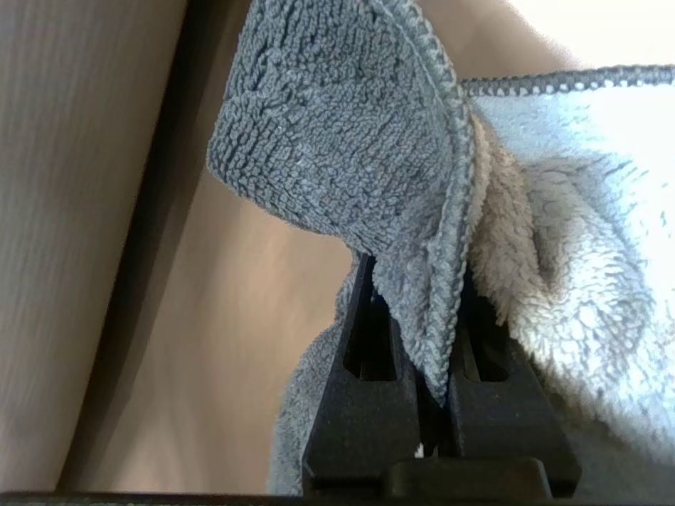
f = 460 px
### Say the depth of the surface at (112, 330).
29.3 cm.

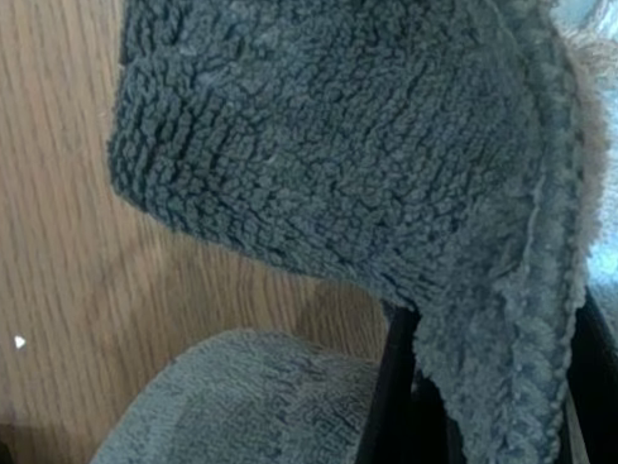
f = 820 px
### Say the depth of the surface at (75, 228).
52.1 cm.

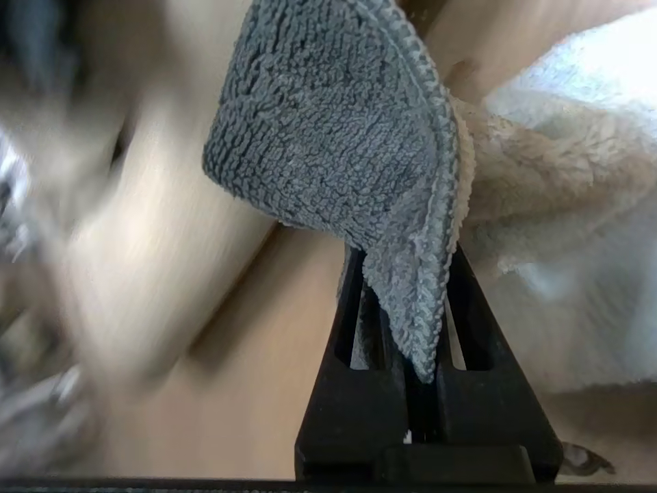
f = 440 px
### Say the depth of the surface at (484, 25).
20.5 cm.

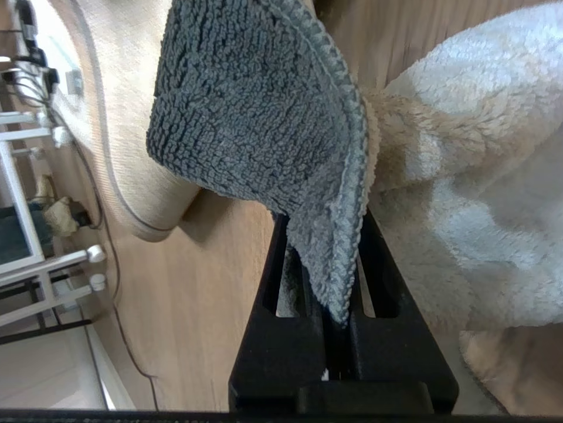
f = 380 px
### Say the depth of the surface at (365, 23).
24.4 cm.

